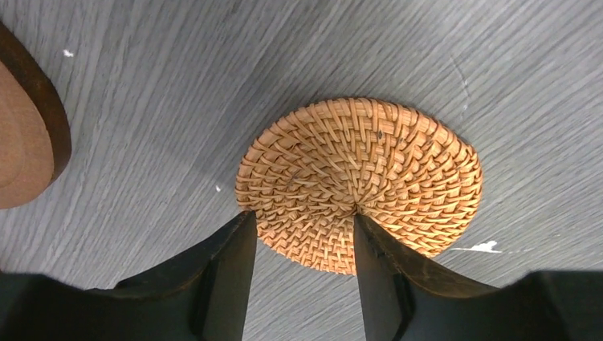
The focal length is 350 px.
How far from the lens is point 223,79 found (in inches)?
4.75

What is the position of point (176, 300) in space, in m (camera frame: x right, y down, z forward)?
(-0.022, 0.023, 0.061)

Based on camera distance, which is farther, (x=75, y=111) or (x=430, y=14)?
(x=75, y=111)

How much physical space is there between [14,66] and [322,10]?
105 millimetres

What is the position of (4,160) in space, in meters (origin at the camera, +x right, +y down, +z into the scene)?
(-0.122, -0.004, 0.144)

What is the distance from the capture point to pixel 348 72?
0.12m

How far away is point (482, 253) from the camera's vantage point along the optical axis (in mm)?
165

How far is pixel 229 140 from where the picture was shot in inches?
5.39

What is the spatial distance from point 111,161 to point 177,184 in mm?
29

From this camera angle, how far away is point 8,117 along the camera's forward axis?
130mm

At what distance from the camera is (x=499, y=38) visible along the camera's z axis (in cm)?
10.3

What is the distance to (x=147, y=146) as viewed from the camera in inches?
5.63

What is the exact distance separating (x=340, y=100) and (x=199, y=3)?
53 millimetres

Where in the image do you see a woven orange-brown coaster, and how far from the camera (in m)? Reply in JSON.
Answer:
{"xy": [359, 180], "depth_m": 0.133}

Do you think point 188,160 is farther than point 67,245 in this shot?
No

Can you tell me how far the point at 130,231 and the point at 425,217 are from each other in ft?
0.47

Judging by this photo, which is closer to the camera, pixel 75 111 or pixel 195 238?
pixel 75 111

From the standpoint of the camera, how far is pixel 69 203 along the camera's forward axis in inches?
6.69
